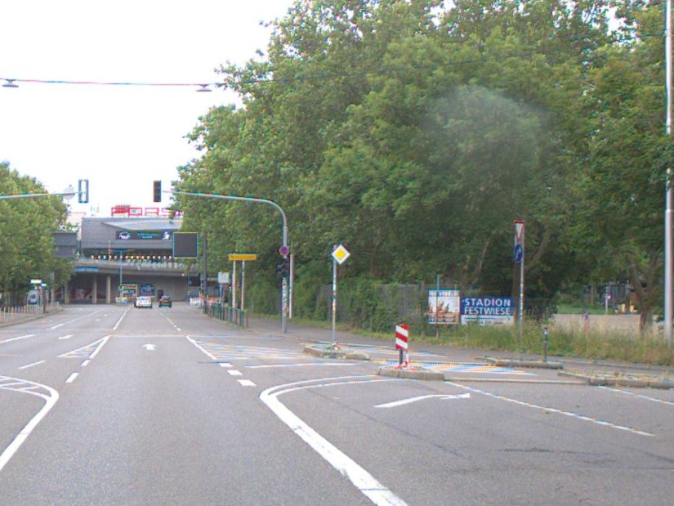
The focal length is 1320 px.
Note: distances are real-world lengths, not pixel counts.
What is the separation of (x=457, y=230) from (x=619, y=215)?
629cm

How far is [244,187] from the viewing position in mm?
68180

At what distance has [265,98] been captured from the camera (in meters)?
75.5

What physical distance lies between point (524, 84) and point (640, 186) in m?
5.43

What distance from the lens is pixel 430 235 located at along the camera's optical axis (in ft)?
165

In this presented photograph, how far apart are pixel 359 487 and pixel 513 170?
39.5 metres

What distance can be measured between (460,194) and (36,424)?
1432 inches

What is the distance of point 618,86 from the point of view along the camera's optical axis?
47340mm

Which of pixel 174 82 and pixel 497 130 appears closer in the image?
pixel 174 82

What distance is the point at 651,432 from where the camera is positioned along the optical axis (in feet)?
56.8

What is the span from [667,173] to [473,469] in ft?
99.8

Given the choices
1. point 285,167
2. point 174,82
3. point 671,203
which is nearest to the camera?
point 174,82

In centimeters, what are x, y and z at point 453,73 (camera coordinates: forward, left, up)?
(4834, -410, 611)

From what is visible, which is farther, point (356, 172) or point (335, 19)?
point (335, 19)

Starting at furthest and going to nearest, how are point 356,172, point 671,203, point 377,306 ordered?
point 377,306 → point 356,172 → point 671,203

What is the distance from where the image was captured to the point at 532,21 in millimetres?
70585

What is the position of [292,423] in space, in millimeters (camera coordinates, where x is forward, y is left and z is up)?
(16072, 537, -1984)

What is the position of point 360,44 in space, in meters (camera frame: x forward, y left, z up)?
(67.61, -1.13, 10.02)

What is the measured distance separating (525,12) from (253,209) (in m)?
15.6

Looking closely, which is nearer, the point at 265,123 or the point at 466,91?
the point at 466,91

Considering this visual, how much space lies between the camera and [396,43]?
60871mm

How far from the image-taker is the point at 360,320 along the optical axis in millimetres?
63554

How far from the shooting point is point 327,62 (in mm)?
65430
